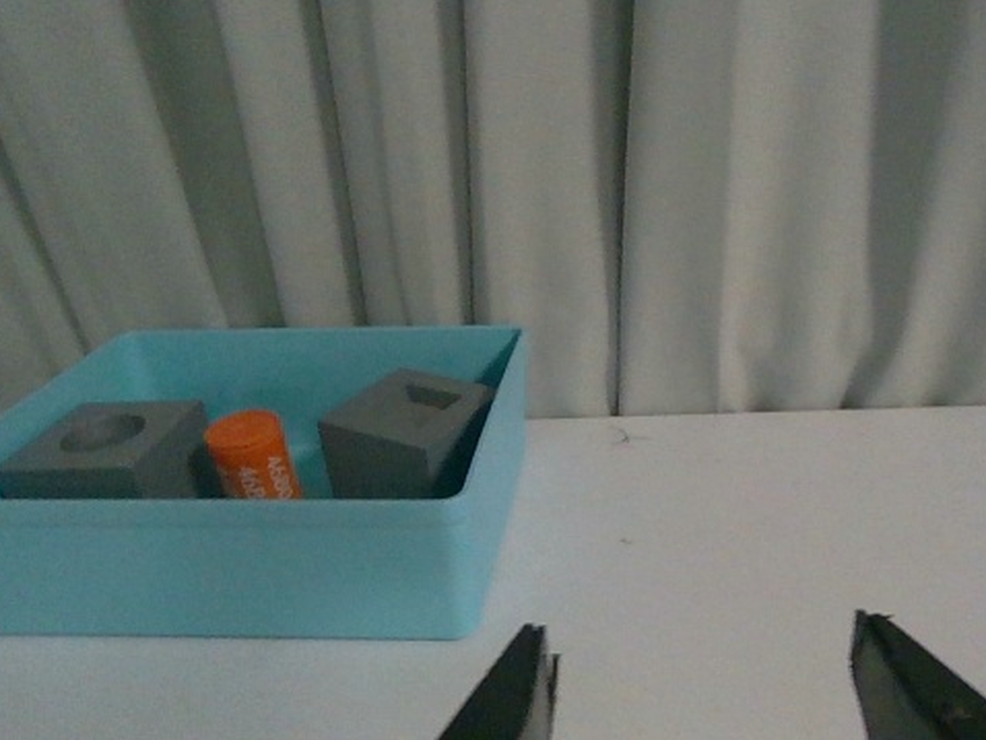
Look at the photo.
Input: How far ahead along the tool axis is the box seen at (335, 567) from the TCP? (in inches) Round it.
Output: About 11 inches.
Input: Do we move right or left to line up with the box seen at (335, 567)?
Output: That's left.
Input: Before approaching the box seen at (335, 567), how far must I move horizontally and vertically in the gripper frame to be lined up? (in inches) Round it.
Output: Shift 6 inches left and 8 inches down.
